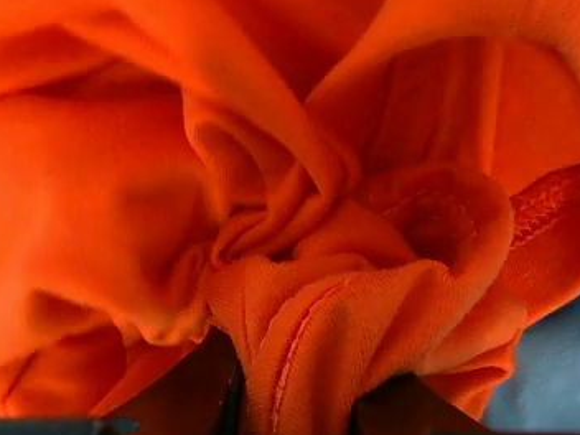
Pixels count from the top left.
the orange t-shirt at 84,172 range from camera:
4.7 inches
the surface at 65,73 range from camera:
4.8 inches
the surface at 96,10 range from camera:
4.4 inches
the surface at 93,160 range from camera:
4.7 inches
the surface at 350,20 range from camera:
4.6 inches
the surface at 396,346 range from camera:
3.6 inches
